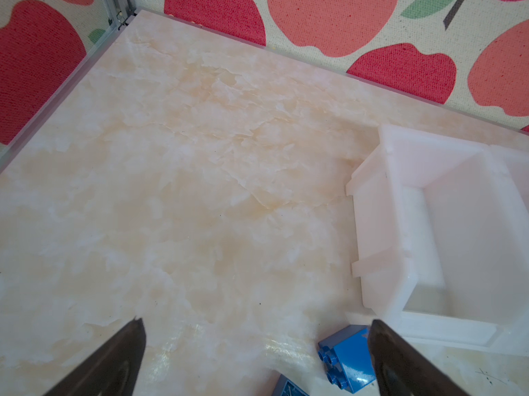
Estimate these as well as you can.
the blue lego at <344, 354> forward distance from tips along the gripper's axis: 50 millimeters.
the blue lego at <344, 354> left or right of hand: Right.
